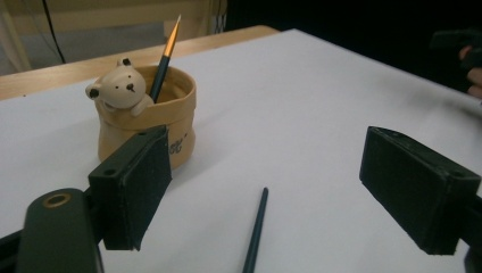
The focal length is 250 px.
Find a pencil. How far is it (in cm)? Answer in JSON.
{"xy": [163, 65], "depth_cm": 21.9}
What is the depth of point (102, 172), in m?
0.068
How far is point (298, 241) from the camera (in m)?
0.195
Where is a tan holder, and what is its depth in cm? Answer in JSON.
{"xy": [171, 112], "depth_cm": 18.6}
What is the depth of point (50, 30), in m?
1.174
